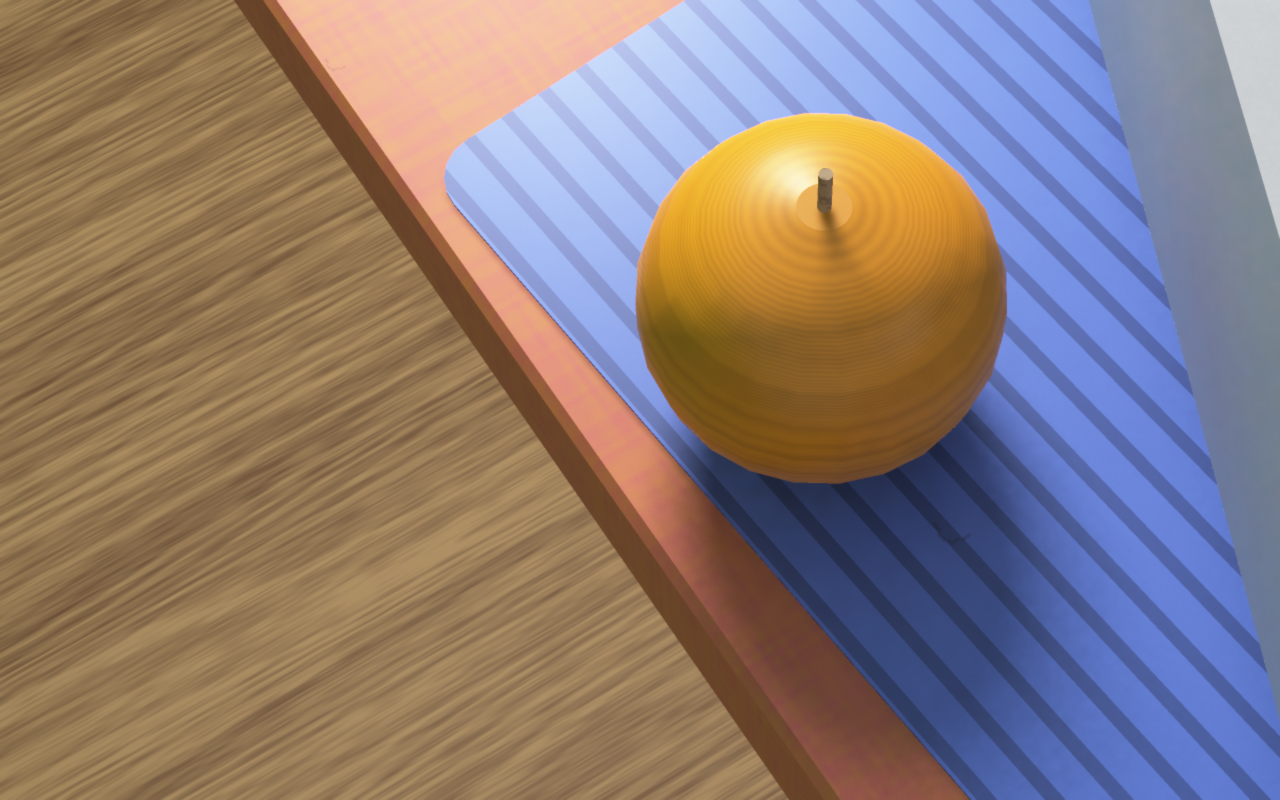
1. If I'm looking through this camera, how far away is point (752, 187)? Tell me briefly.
The depth is 0.443 m.
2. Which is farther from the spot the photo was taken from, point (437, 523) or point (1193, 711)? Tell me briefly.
Probably point (437, 523).
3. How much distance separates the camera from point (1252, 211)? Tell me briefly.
The depth is 0.430 m.
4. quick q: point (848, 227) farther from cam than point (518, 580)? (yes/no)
No
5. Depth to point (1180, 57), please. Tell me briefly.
Somewhere near 0.464 m.
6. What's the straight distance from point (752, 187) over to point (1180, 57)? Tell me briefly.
Around 0.085 m.
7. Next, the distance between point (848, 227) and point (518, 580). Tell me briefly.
Around 0.930 m.
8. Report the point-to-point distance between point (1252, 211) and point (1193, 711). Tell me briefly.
Close to 0.092 m.
